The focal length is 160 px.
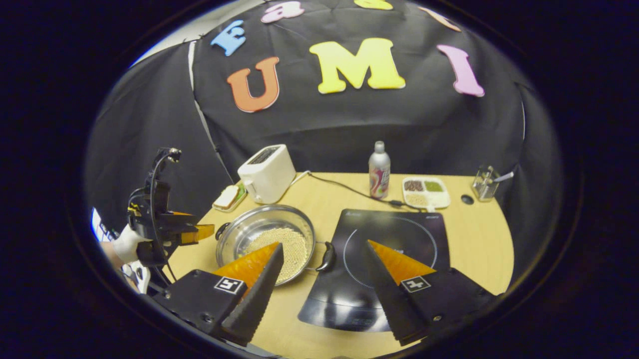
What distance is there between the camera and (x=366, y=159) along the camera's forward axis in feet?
2.247

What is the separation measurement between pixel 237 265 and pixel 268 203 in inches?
19.09

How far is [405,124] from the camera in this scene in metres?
0.533

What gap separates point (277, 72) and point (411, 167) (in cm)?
77.8

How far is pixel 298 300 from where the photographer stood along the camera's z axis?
248mm

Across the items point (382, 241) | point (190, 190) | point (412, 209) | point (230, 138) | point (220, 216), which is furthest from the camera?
point (230, 138)

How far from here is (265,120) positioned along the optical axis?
700 millimetres

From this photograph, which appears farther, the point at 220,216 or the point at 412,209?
the point at 220,216

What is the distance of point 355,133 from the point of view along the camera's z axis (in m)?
0.630

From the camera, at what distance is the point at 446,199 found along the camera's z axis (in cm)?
38.7

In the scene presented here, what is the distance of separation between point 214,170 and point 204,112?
1.507 feet

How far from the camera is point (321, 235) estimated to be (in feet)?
1.350

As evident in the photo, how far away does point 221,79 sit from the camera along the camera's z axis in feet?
1.927

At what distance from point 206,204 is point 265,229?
62.8 centimetres

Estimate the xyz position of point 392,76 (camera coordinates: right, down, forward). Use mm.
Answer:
(277, -468, 436)

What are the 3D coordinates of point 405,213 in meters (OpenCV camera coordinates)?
(0.211, 0.085, 0.354)

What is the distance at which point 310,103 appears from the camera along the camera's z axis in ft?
1.981

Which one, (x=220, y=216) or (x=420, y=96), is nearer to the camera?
(x=420, y=96)

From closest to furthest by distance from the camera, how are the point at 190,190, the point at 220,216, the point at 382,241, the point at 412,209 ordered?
the point at 382,241 < the point at 412,209 < the point at 220,216 < the point at 190,190

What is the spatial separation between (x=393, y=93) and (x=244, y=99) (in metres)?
0.696

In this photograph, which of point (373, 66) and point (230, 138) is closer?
point (373, 66)

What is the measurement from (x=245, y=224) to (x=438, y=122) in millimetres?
800

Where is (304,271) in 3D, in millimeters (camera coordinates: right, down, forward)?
(-36, 228, 316)
